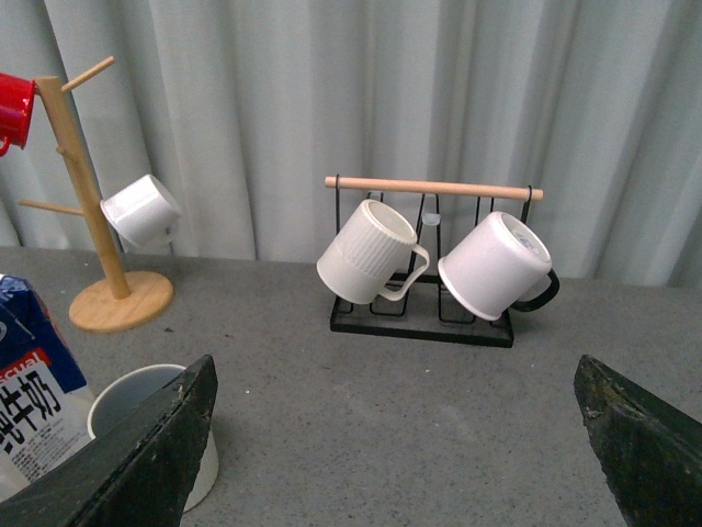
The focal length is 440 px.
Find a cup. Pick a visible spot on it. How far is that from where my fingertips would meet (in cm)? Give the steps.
Where the fingertips would meet: pixel (386, 367), depth ≈ 10.0 cm
Cup: pixel (376, 240), depth ≈ 46.0 cm
Forward = object depth - fingertip depth = 46.0 - 10.0 = 36.0 cm
Right of the fingertips ≈ 1.8 cm
Down from the fingertips ≈ -5.2 cm
Distance = sqrt(forward^2 + right^2 + down^2) = sqrt(36.0^2 + 1.8^2 + (-5.2)^2) = 36.4 cm
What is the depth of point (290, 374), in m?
0.486
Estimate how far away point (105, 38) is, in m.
0.538
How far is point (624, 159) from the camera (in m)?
0.570
